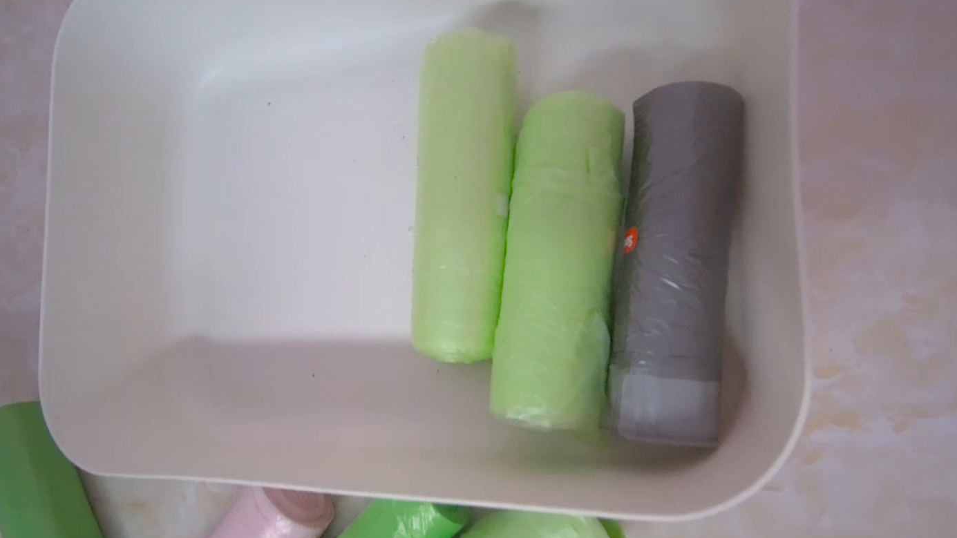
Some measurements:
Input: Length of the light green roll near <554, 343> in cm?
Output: about 14.0 cm
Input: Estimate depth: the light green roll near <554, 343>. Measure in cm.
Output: about 20.2 cm
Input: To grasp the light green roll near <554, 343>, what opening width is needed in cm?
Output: about 4.7 cm
